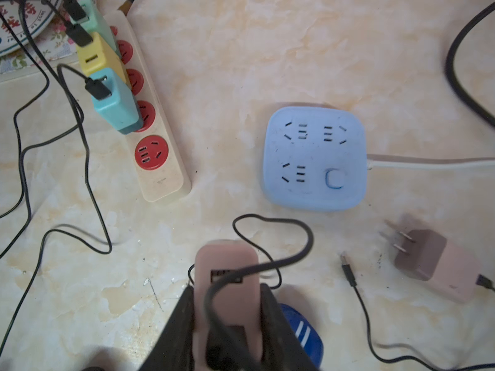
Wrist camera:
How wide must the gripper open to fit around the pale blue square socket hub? ~10.1 cm
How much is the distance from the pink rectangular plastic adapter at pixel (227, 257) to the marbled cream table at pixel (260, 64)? ~26.1 cm
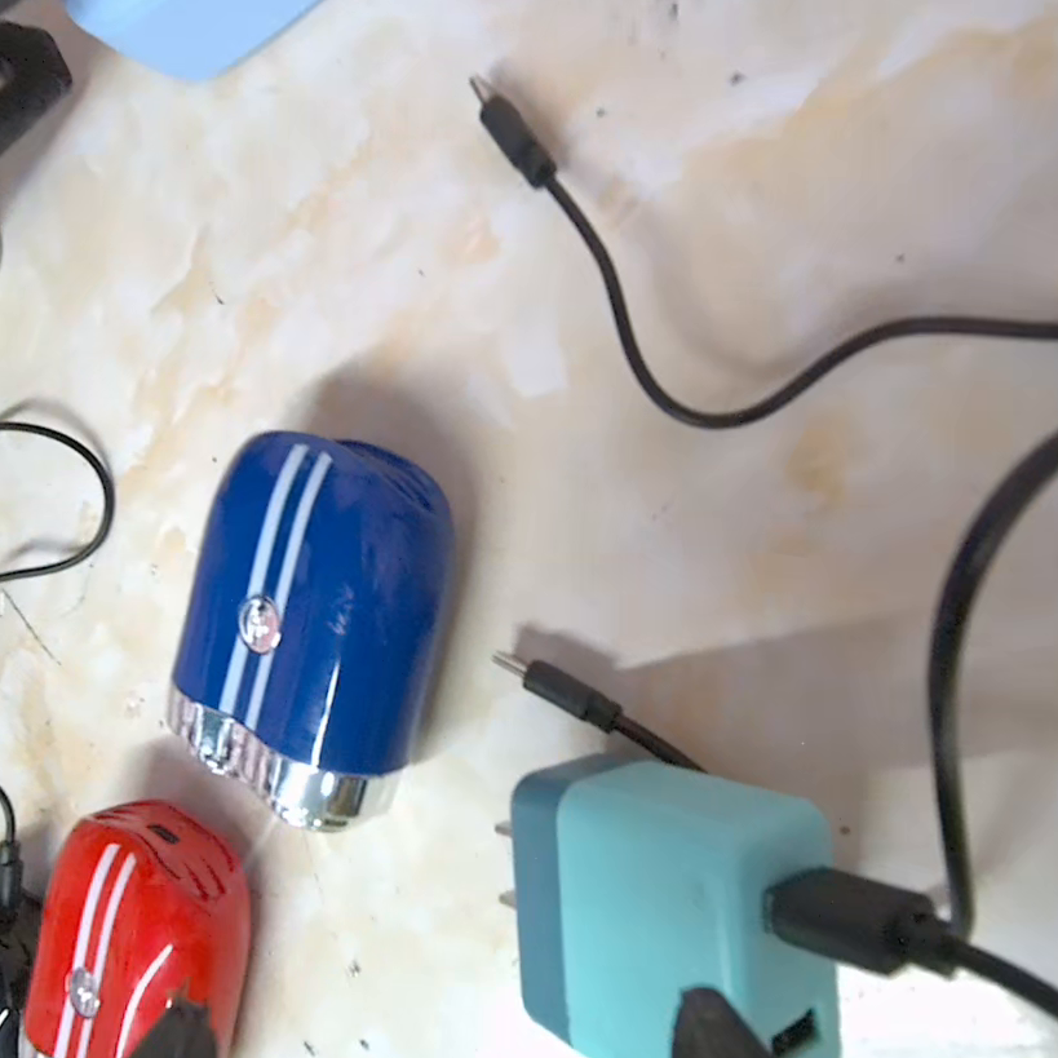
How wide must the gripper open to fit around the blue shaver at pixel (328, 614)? ~5.2 cm
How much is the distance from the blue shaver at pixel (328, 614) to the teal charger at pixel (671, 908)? ~7.6 cm
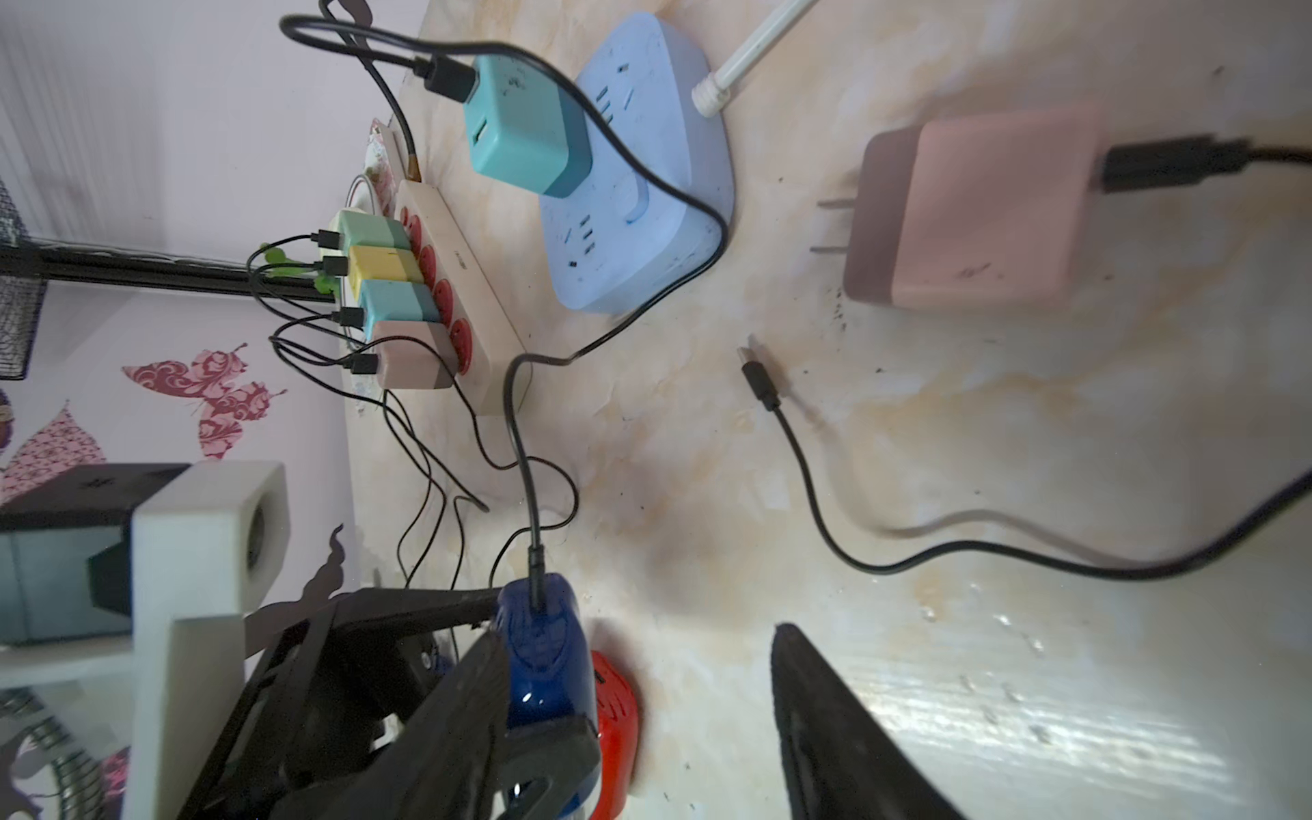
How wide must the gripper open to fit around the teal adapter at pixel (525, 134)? ~5.2 cm
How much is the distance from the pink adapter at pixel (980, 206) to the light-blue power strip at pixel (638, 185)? ~11.4 cm
